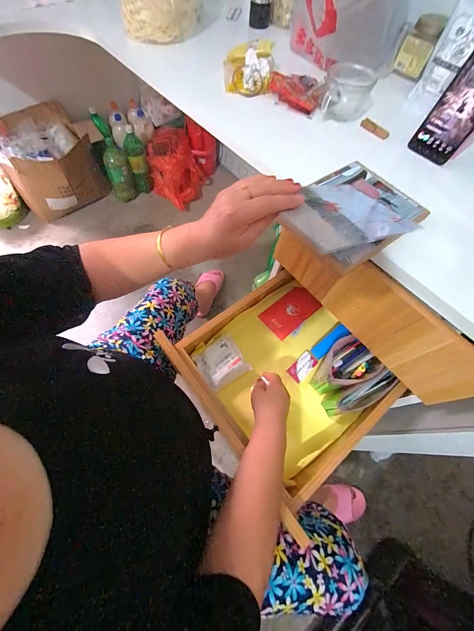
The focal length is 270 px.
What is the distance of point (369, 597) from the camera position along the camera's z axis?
2.714 ft

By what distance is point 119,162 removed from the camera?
1189 mm

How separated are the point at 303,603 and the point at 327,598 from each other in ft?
0.14

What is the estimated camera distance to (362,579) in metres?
0.49

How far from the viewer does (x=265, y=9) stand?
2.230 feet

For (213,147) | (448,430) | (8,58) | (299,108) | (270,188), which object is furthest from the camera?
(213,147)

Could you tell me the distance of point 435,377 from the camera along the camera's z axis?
44.8 cm

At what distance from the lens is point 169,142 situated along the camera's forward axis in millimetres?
1244

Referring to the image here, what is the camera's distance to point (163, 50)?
65.4cm

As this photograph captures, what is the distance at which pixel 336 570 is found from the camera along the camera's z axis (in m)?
0.46

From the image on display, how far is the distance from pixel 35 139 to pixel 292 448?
151.7 centimetres

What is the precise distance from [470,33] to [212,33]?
0.59m

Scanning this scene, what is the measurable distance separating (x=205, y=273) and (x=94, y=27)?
837 millimetres

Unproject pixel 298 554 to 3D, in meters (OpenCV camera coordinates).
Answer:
(0.094, 0.374, 0.456)

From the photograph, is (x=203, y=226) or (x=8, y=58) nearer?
(x=203, y=226)

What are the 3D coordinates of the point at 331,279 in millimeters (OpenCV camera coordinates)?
(170, -68, 493)

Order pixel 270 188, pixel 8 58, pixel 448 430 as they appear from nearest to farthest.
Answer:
pixel 270 188 → pixel 448 430 → pixel 8 58

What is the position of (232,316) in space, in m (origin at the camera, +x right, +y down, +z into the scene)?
(-0.013, -0.002, 0.607)

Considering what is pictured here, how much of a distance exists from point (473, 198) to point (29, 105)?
154.2cm

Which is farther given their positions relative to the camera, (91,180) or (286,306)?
(91,180)

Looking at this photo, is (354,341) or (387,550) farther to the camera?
(387,550)

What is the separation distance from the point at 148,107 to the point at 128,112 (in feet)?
0.33

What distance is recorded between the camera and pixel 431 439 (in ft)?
1.63
